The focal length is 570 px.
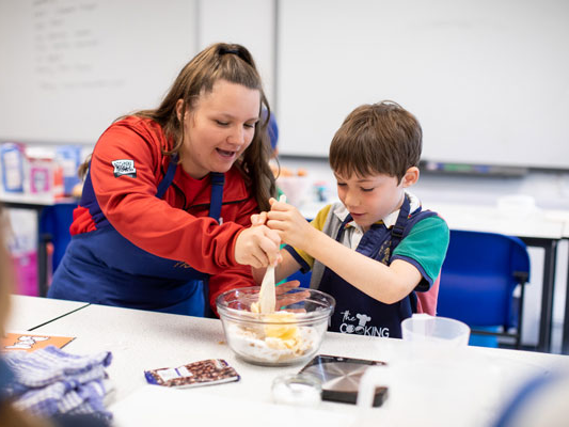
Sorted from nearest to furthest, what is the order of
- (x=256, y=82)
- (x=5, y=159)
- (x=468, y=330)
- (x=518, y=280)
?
1. (x=468, y=330)
2. (x=256, y=82)
3. (x=518, y=280)
4. (x=5, y=159)

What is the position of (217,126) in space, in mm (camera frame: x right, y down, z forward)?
(-170, -219, 1439)

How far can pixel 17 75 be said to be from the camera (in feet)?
15.7

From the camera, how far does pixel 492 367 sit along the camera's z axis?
0.72 metres

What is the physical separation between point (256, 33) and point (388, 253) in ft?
9.80

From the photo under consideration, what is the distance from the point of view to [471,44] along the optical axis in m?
3.61

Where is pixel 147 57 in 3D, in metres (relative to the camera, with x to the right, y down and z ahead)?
(-1.05, -1.20, 4.37)

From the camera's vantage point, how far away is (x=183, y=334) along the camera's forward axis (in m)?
1.27

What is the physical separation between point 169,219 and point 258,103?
417 mm

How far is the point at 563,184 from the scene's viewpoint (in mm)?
3578

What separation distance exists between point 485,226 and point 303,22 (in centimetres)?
202

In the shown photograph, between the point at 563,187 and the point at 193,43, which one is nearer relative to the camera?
the point at 563,187

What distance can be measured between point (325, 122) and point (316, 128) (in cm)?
8

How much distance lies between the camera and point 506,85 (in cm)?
359

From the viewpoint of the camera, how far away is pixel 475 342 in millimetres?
2140

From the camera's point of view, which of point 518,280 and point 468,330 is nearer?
point 468,330

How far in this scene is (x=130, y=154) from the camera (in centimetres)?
140

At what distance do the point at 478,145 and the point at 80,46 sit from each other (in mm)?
3123

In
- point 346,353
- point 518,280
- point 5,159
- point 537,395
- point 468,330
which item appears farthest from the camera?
point 5,159

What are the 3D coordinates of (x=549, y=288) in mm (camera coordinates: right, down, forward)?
(1145, 326, 2495)

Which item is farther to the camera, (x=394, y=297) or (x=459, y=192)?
(x=459, y=192)

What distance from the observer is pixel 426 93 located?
12.3 ft

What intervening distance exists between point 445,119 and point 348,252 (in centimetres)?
270
